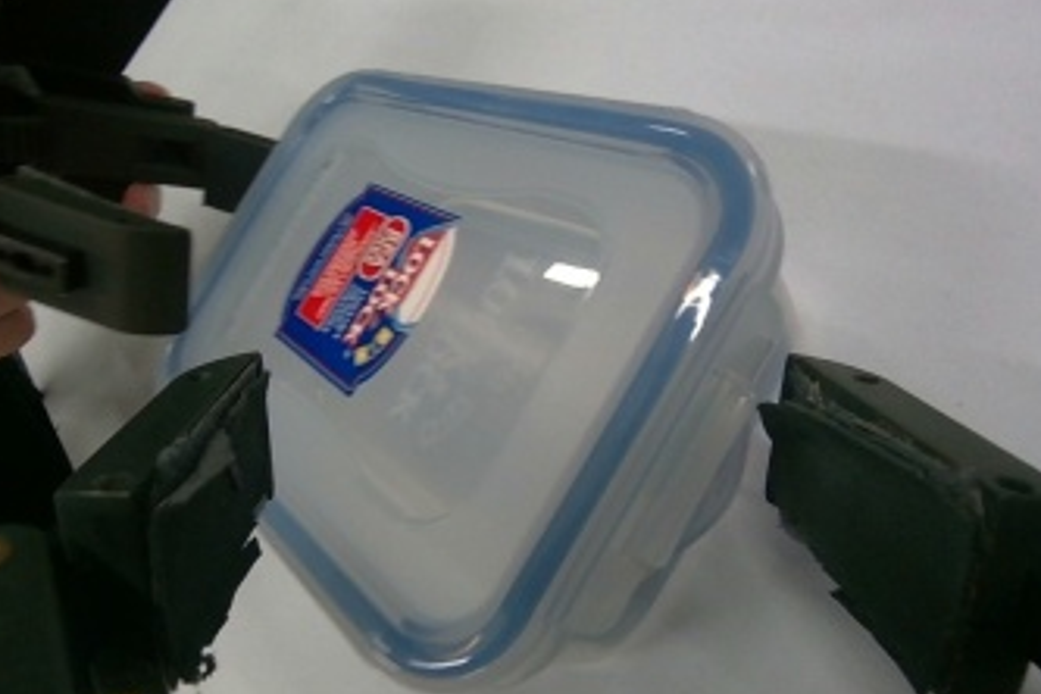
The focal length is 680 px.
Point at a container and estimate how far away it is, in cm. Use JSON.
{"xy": [498, 257], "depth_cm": 11.0}
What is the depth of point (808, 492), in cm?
8.6
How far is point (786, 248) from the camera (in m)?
0.136
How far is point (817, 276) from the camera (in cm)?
13.1
